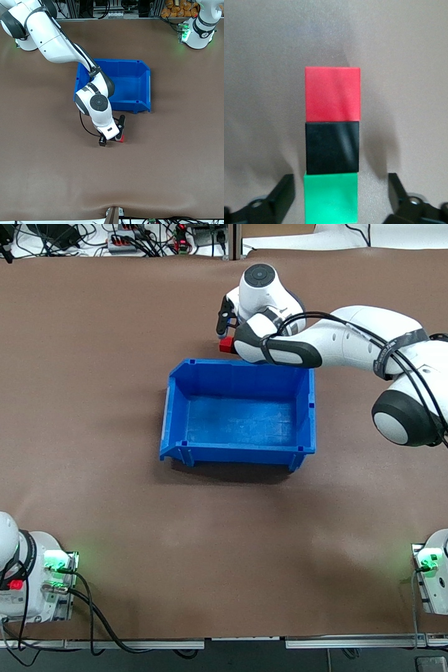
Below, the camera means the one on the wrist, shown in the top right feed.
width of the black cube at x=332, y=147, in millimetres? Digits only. 32
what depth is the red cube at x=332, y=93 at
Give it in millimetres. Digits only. 108
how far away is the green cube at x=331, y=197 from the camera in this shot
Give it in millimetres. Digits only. 113
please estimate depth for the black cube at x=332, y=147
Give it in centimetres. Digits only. 11.1
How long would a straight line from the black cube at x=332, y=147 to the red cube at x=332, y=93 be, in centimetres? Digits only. 3.3
